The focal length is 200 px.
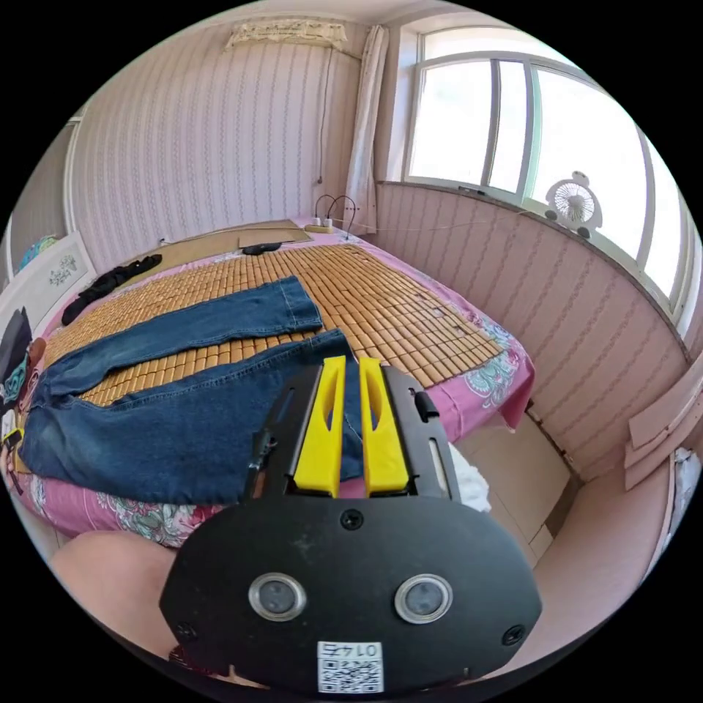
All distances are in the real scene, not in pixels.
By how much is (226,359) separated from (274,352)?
4.06 inches

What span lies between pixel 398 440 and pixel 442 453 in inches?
0.68

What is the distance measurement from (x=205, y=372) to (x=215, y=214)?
1.82m

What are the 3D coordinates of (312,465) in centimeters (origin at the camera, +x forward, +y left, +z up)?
(6.3, 1.4, -3.6)

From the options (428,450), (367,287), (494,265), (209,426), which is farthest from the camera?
(494,265)

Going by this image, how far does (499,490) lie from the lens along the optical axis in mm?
619

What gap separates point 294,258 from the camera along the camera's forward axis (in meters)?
0.73

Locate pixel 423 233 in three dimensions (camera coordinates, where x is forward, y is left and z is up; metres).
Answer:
(1.235, -0.501, 0.881)

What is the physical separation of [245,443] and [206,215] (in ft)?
6.52

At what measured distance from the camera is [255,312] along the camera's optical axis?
1.457 feet

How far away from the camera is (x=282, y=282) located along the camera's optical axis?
541mm

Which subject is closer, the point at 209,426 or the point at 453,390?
the point at 209,426

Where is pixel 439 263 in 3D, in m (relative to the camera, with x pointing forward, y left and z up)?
(1.211, -0.584, 0.636)

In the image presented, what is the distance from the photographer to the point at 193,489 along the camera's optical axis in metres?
0.17

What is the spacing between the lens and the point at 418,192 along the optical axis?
1.12 meters

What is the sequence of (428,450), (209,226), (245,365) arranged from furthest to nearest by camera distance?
(209,226) → (245,365) → (428,450)

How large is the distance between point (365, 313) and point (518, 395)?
19.61 inches

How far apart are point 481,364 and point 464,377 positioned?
2.70 inches

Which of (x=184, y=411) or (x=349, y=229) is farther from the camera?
(x=349, y=229)

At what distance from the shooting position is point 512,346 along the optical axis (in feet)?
1.41

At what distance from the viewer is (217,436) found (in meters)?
0.23

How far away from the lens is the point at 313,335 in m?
0.40

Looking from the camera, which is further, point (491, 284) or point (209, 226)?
point (209, 226)
